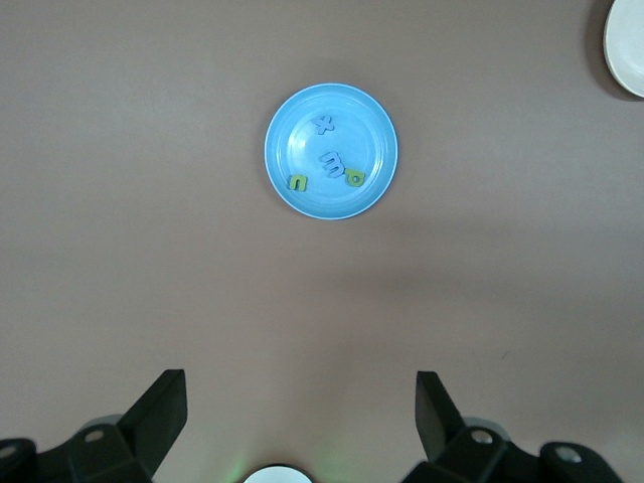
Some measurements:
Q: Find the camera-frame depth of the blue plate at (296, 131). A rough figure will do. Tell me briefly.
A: Approximately 590 mm.
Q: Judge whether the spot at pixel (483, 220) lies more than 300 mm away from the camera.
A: yes
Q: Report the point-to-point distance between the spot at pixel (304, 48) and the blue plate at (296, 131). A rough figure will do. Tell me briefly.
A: About 119 mm, straight-line.
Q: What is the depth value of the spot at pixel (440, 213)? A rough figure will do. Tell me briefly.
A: 636 mm from the camera.
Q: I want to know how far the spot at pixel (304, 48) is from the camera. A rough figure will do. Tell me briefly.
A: I'd estimate 572 mm.
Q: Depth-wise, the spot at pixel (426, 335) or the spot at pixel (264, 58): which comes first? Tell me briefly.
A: The spot at pixel (264, 58) is closer.
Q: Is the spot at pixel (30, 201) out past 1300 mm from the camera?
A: no
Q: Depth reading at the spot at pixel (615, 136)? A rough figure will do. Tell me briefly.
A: Approximately 625 mm.
